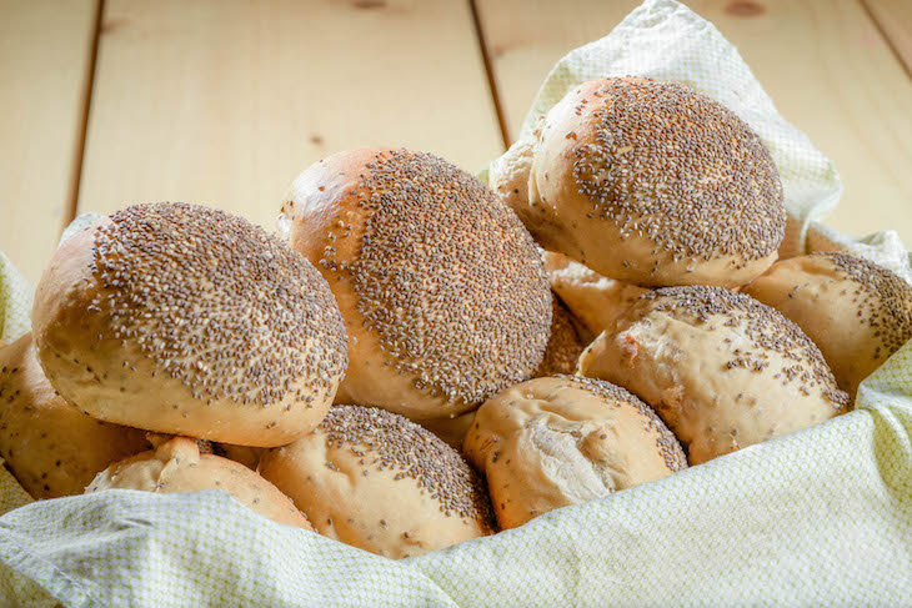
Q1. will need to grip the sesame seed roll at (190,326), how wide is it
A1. 3.5 inches

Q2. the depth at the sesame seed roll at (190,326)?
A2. 17.1 inches

